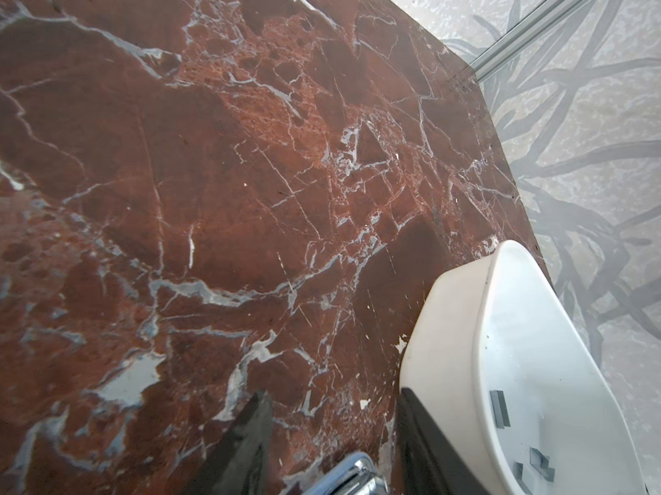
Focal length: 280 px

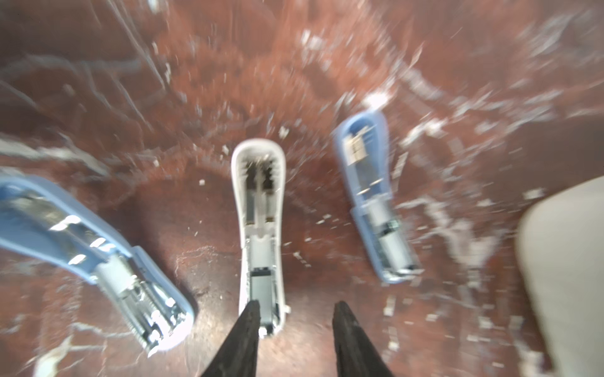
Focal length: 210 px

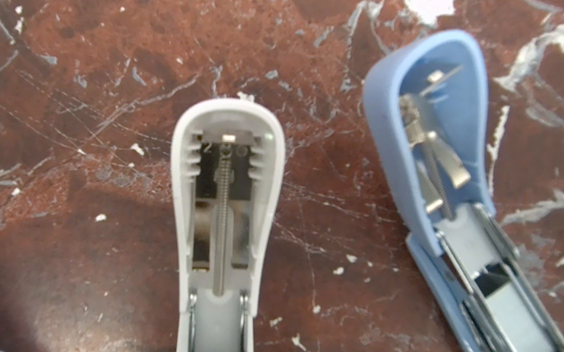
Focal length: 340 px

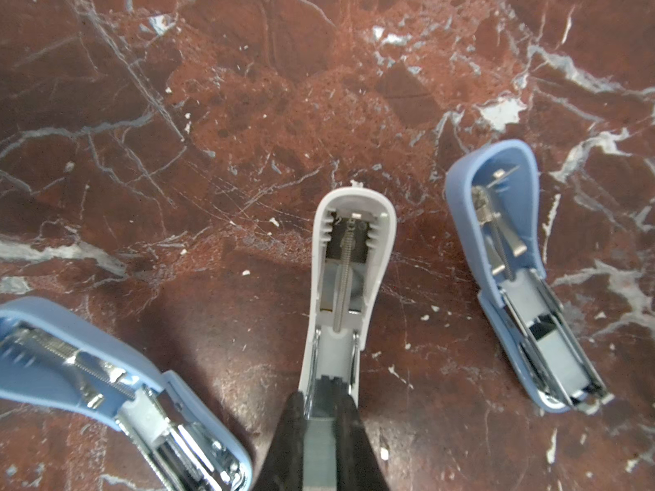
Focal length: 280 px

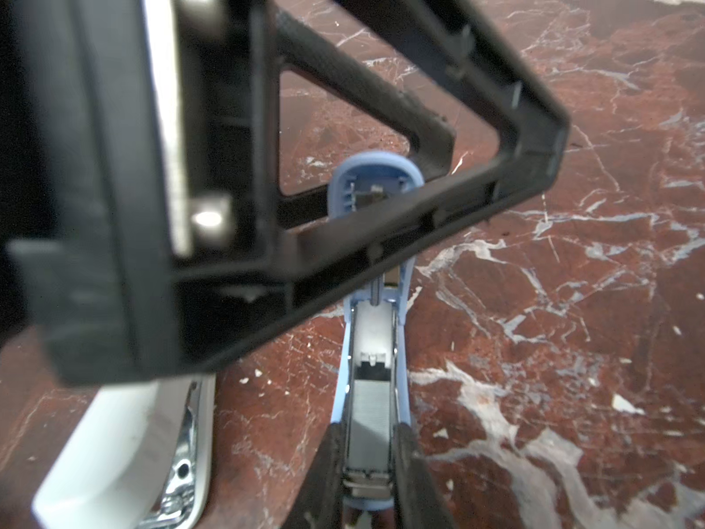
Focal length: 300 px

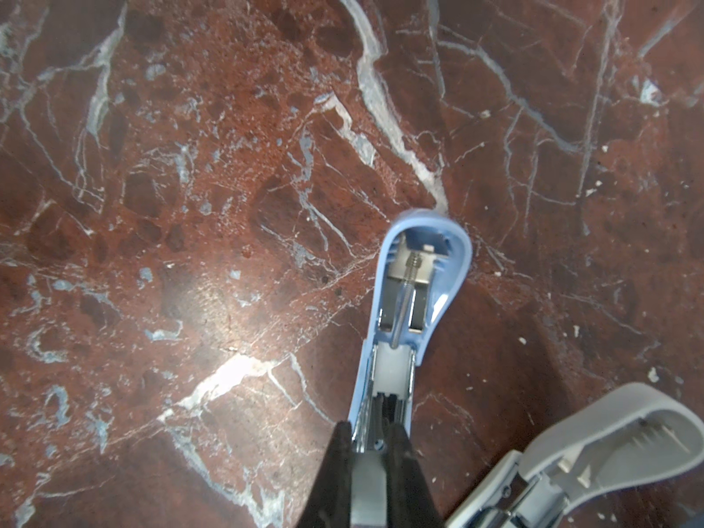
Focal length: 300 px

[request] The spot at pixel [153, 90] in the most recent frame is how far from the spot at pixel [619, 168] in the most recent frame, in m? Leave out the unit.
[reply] 0.213
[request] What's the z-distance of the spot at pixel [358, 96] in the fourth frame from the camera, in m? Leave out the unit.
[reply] 0.137
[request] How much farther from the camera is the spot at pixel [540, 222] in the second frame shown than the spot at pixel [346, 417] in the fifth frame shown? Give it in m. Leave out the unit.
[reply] 0.063
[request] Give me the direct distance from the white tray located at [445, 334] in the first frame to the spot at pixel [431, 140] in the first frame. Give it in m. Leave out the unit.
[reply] 0.238
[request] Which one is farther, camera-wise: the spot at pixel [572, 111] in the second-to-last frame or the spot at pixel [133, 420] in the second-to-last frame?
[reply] spot at pixel [572, 111] in the second-to-last frame
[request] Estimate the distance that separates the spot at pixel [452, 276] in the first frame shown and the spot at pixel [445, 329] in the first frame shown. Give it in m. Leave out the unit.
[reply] 0.051
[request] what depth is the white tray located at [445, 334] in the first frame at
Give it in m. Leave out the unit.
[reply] 0.170
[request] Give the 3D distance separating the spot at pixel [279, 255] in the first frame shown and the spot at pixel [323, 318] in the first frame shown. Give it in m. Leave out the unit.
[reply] 0.044
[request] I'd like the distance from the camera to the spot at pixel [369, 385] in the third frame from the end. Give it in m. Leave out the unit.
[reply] 0.126
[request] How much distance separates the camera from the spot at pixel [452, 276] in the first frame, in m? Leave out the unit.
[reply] 0.212
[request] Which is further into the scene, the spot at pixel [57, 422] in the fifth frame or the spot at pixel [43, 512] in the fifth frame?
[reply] spot at pixel [57, 422] in the fifth frame
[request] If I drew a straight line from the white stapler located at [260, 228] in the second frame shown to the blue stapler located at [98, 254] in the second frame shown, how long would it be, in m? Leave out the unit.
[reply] 0.086
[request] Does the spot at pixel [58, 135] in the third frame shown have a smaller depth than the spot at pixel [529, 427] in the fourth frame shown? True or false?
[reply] True.
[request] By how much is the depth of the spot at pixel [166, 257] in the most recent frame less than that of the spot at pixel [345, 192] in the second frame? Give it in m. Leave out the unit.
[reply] 0.022
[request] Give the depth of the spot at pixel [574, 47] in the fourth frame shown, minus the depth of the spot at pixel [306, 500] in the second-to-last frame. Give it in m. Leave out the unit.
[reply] 0.079
